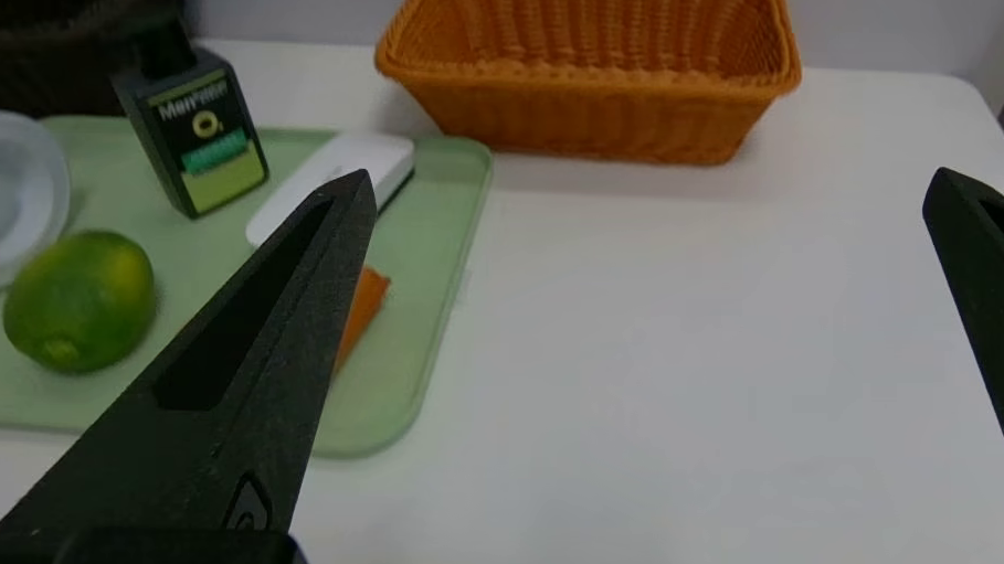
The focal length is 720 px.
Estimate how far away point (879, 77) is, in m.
0.63
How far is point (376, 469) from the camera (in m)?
0.35
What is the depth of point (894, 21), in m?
0.62
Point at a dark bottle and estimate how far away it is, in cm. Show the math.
Position in the image: (175, 84)
Endpoints: (144, 21), (232, 198)
Size in pixels = sqrt((232 - 144)^2 + (198 - 21)^2) = 198 px
Real size ≈ 12.7 cm
Distance = focal length * real size / size in pixels = 720 * 12.7 / 198 = 46.2 cm
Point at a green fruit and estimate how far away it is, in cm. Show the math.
Position in the image: (81, 299)
Endpoints: (49, 366), (116, 233)
Size in pixels = sqrt((116 - 49)^2 + (366 - 233)^2) = 149 px
Real size ≈ 7.6 cm
Distance = focal length * real size / size in pixels = 720 * 7.6 / 149 = 36.7 cm
